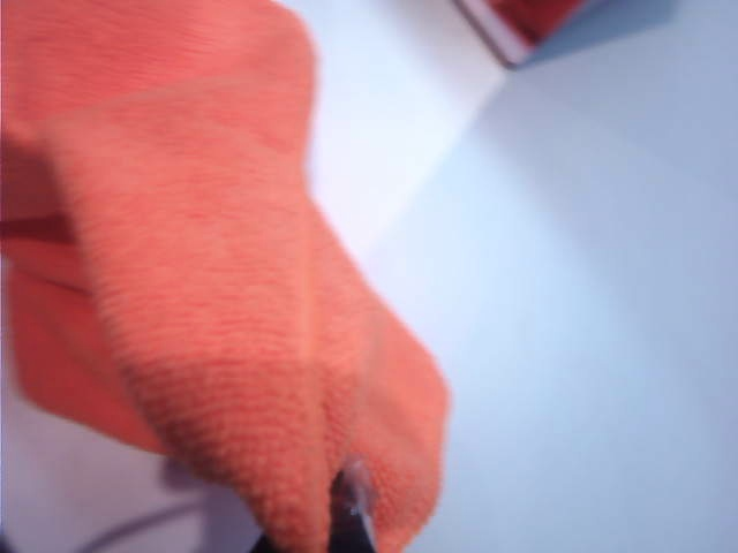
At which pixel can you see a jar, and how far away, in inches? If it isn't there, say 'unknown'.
unknown
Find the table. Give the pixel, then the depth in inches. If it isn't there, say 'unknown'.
(600, 289), 11.3 inches
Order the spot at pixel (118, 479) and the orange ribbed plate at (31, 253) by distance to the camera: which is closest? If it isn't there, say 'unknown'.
unknown
